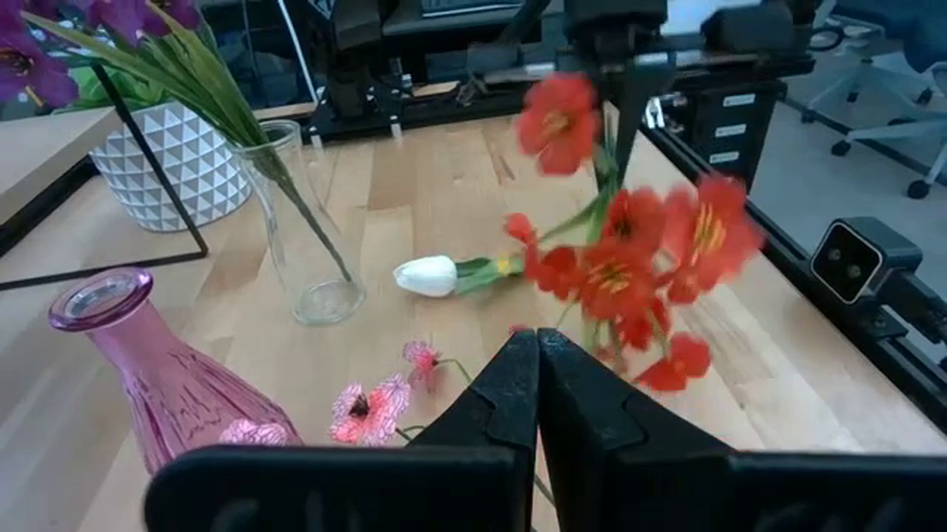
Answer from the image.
Were the purple vase swapped with the pink bloom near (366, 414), would the purple vase move toward the left side of the frame?
A. no
B. yes
A.
Suppose the robot wants the purple vase dead centre in its view. Should it rotate the camera right or left?
A. left
B. right
A.
